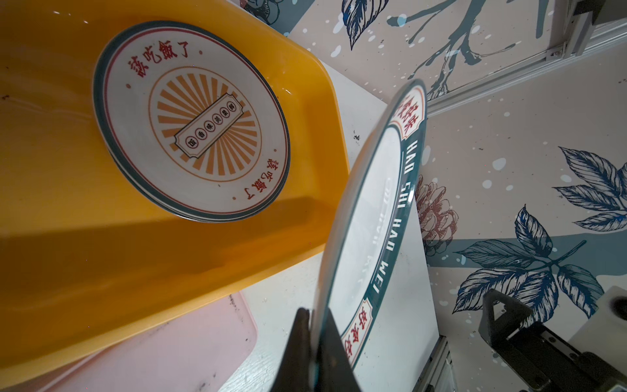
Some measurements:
1. i need the depth for pixel column 432, row 67
58.0cm.
2. Please tell me the depth of the stacked plates located at column 189, row 118 as seen from the camera.
20.5cm.
3. Distance of pixel column 157, row 244 relative to the stacked plates located at column 189, row 118?
11.2cm.
4. Which is at a greater distance from the camera, pixel column 529, row 169 or pixel column 252, row 190?
Pixel column 529, row 169.
